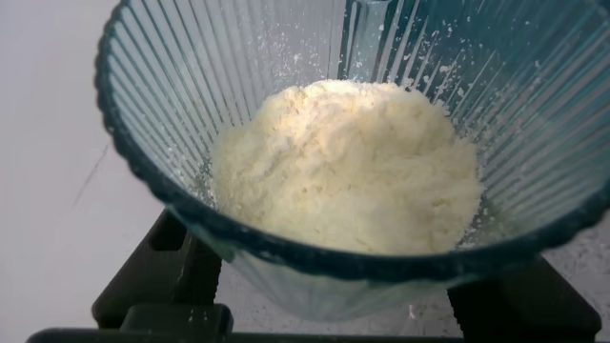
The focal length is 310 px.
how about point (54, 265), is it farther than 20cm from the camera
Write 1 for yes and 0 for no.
1
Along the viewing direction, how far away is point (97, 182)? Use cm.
33.6
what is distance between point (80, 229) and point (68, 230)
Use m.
0.012
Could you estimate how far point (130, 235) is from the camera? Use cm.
37.3
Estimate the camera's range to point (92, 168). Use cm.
33.2
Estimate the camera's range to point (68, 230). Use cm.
35.1
